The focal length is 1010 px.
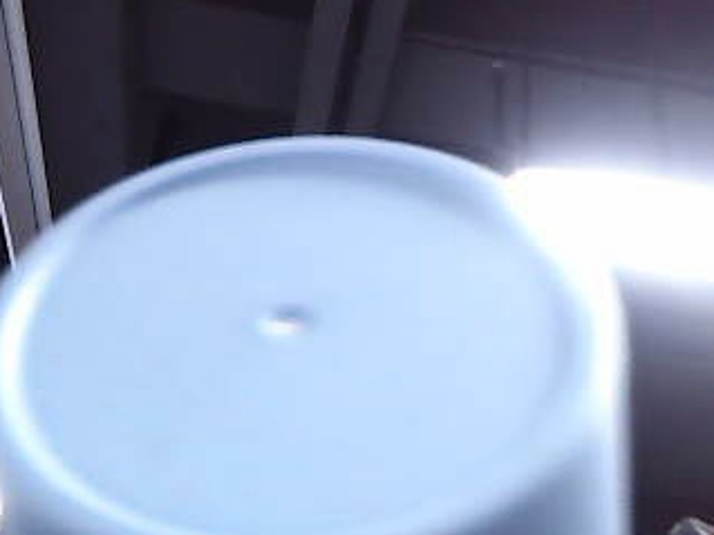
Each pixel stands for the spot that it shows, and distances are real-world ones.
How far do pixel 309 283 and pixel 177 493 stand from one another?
26 mm

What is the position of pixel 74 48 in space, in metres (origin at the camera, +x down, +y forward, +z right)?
(-0.579, 2.743, -0.748)

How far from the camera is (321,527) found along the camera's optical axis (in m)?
0.078

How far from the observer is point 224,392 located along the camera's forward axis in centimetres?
8.7

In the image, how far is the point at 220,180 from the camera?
107 millimetres

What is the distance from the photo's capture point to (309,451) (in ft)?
0.272

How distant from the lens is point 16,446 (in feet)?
0.272

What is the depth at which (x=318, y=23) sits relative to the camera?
2.634m

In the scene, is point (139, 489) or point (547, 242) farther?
point (547, 242)

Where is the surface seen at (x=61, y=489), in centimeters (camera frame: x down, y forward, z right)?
(1.8, 8.0, -2.4)

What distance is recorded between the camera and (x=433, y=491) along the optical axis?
0.264 ft

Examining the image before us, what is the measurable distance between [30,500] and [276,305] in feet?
0.093

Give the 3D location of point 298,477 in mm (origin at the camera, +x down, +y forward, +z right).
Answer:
(17, 81, -5)

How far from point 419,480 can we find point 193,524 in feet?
0.060

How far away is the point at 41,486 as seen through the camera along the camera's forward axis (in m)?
0.080

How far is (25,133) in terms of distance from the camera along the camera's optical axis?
2915 mm

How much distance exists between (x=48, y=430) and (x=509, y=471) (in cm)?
3.8
